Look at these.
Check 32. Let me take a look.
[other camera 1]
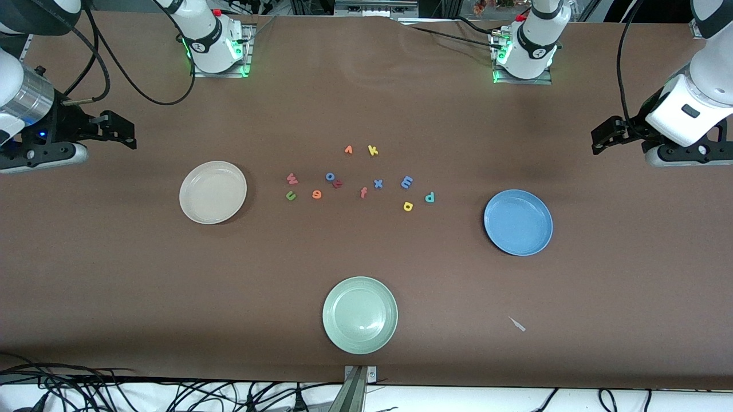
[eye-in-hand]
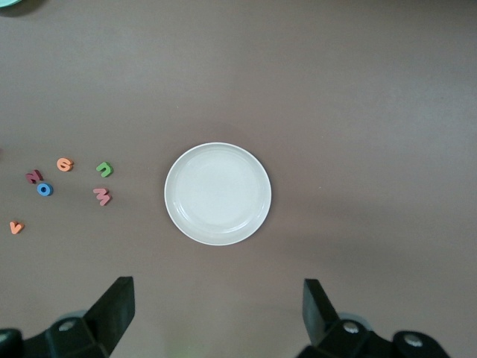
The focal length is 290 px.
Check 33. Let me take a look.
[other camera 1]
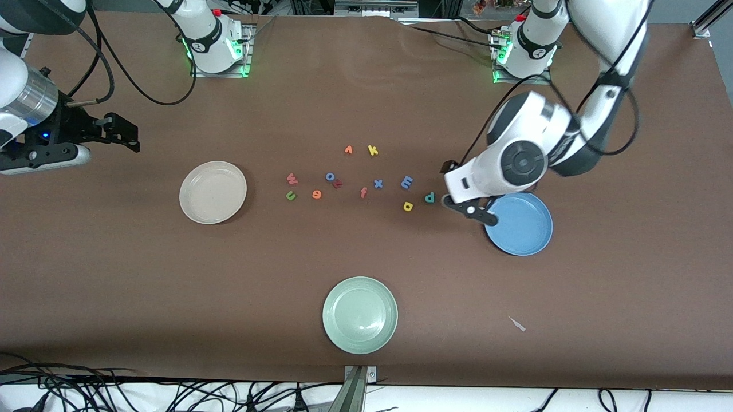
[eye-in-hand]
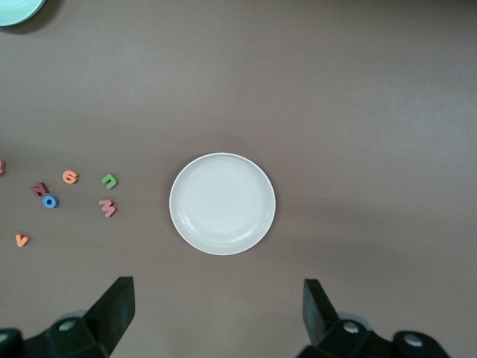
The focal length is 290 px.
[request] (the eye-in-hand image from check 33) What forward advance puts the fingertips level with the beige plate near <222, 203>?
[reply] 398 mm
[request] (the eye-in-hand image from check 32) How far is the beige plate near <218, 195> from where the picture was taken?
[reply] 560 mm
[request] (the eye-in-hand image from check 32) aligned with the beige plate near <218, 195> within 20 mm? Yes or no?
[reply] No
